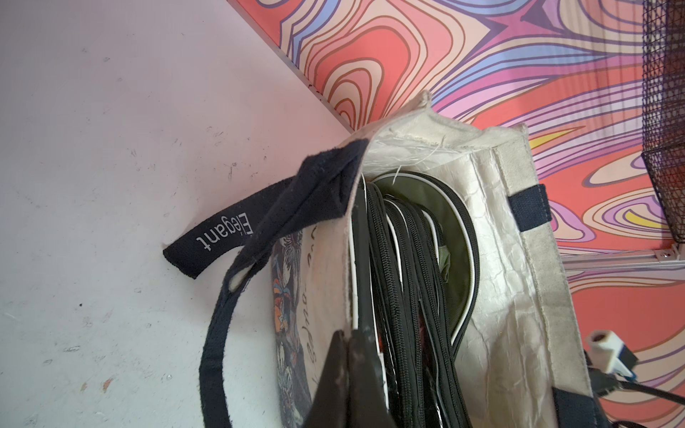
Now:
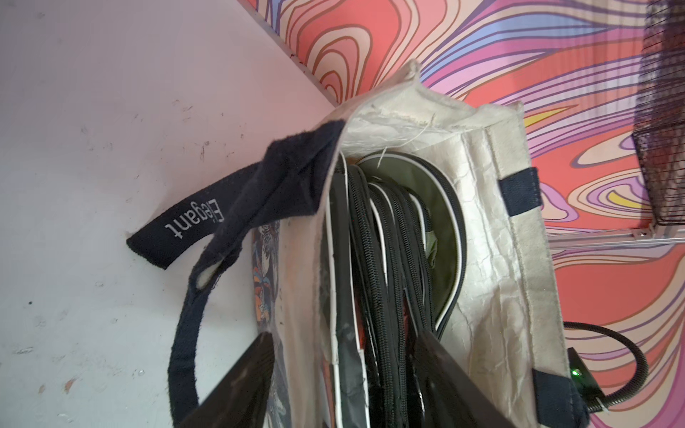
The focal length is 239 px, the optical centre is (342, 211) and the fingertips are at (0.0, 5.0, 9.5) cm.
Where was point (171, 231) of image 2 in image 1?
[201, 243]
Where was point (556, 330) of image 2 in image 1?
[574, 347]
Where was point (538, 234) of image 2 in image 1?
[550, 248]
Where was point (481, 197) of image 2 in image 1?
[491, 213]
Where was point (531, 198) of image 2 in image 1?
[540, 213]
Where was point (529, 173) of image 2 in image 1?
[537, 190]
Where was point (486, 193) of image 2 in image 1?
[496, 210]
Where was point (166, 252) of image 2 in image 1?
[196, 263]
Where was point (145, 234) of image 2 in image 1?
[178, 246]
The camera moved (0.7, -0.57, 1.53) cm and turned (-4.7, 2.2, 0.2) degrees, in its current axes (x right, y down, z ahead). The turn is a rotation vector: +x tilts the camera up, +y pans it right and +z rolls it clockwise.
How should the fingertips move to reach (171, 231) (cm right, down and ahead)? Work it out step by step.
In image 1: (201, 243)
Lens distortion: small
Corrected for the turn = (201, 243) rotated by (4.7, -2.2, -0.2) degrees = (190, 224)
Disparity in x = 190 − 171 = 19 px
Pixels from centre = 190 − 342 = -152 px
Depth = (focal length × move right − pixels from centre × move ahead) ÷ disparity = (239 × 0.7 − (-152) × 1.53) ÷ 19 = (167.3 − (-232.56)) ÷ 19 = 399.86 ÷ 19 = 21.0 cm
Right of the camera = (x − centre x) × depth ÷ focal length = (171 − 342) × 21.0 ÷ 239 = -15.0 cm
Down from the camera = (y − centre y) × depth ÷ focal length = (231 − 211) × 21.0 ÷ 239 = 1.8 cm
Offset = (right, down, depth) − fingertips = (-15.0, 1.8, 21.0) − (0.0, 5.0, 9.5) = (-15.0, -3.2, 11.5) cm
If I closed now, would that point be between the fingertips? no
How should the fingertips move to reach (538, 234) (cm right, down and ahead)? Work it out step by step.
In image 1: (550, 248)
Lens distortion: small
Corrected for the turn = (550, 248) rotated by (4.7, -2.2, -0.2) degrees = (533, 227)
Disparity in y = 227 − 234 = -7 px, too small to triangulate
Depth by eye ≈ 21.1 cm
Right of the camera = (x − centre x) × depth ÷ focal length = (538 − 342) × 21.1 ÷ 239 = 17.3 cm
Down from the camera = (y − centre y) × depth ÷ focal length = (234 − 211) × 21.1 ÷ 239 = 2.0 cm
Offset = (right, down, depth) − fingertips = (17.3, 2.0, 21.1) − (0.0, 5.0, 9.5) = (17.3, -3.0, 11.6) cm
If I closed now, would that point be between the fingertips? no
